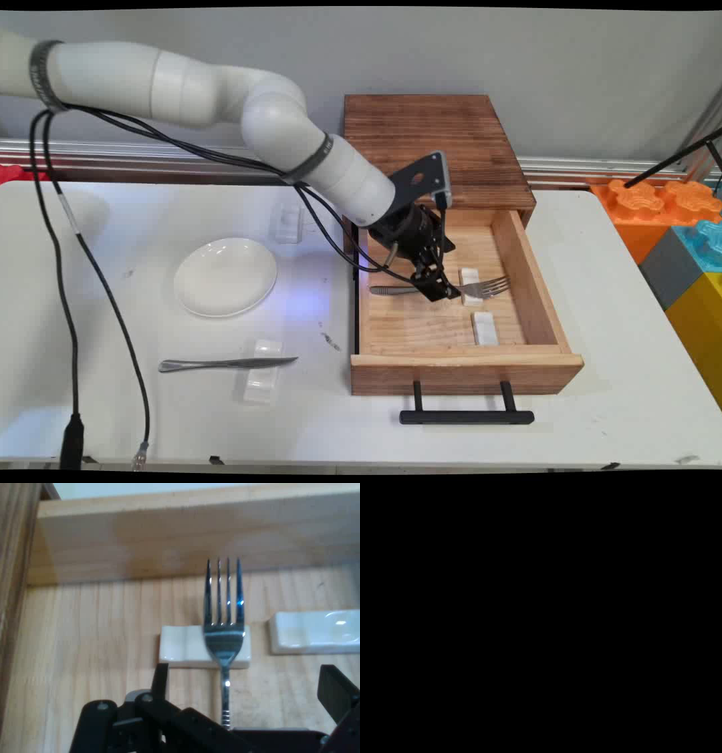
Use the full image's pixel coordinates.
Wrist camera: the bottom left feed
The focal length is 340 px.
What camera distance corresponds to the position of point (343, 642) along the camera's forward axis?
0.880 feet

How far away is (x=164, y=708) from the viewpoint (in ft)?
0.404

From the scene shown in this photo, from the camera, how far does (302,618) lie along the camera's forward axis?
0.910 ft

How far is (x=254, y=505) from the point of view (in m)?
0.236

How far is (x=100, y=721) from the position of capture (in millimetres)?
113

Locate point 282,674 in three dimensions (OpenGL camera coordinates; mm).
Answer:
(83, -46, -276)

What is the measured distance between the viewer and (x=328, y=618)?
27.6 cm

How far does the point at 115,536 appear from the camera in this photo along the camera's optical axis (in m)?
0.260

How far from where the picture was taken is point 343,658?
0.279 m

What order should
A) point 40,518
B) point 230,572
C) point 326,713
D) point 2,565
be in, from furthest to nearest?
point 230,572 > point 326,713 > point 40,518 > point 2,565

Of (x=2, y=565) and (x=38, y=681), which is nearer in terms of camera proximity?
(x=2, y=565)

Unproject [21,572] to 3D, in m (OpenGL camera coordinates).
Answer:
(-0.093, 0.026, -0.201)

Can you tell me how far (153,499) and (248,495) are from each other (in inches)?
2.54

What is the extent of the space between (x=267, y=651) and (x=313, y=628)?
0.041m

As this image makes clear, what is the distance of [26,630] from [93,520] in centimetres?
13.1

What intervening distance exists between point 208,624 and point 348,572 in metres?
0.143

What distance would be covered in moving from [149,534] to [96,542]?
0.043m

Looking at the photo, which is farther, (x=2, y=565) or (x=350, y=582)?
(x=350, y=582)

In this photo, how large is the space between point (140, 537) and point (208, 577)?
6.1cm

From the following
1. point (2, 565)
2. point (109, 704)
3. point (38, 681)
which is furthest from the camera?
point (38, 681)

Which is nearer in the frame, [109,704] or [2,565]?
[109,704]

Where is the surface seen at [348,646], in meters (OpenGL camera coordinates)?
(0.132, -0.022, -0.269)

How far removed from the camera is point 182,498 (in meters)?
0.236
